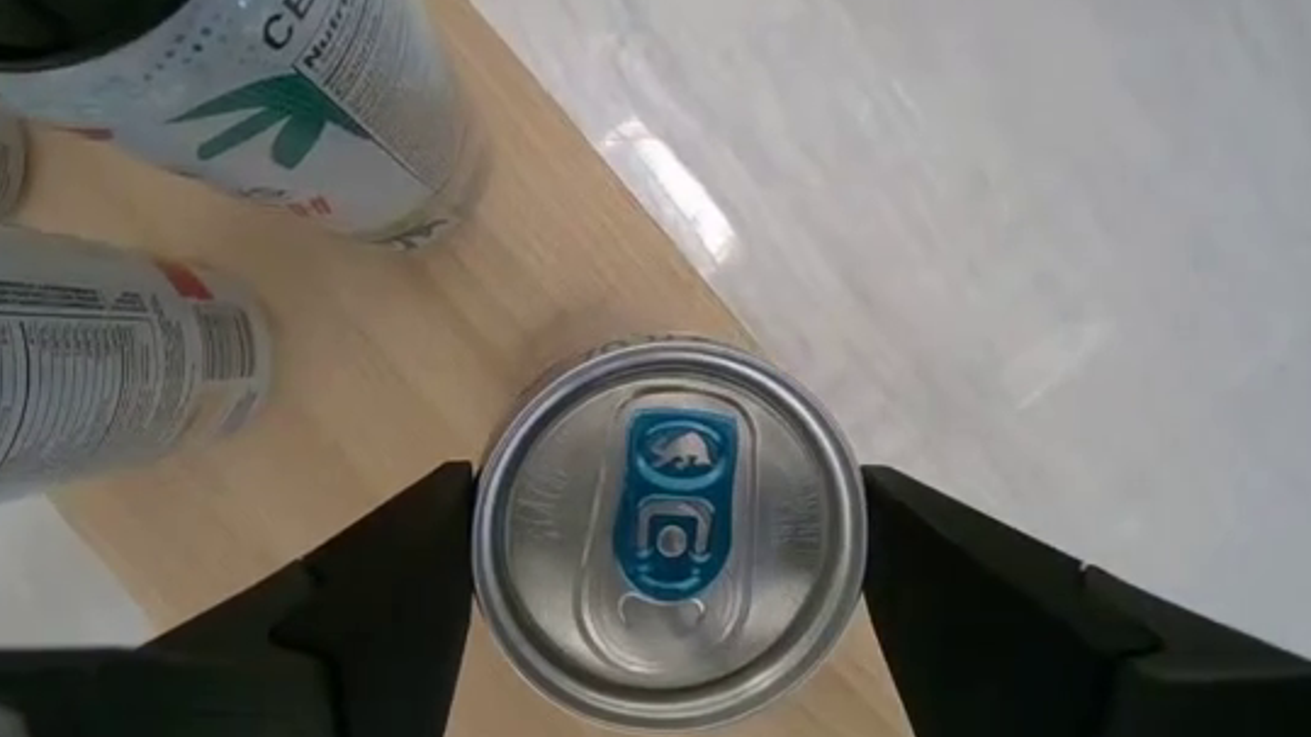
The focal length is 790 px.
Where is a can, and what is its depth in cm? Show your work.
Location: (670, 519)
Opposite edges: (668, 339), (668, 730)
Size in pixels = 730 - 339 = 391 px
Actual size: about 4.8 cm
Depth = focal length * actual size / size in pixels = 790 * 4.8 / 391 = 9.7 cm
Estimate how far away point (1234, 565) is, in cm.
27.8
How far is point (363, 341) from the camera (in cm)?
23.7
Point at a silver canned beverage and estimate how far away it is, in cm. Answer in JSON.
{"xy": [215, 42], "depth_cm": 8.8}
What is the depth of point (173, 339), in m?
0.179
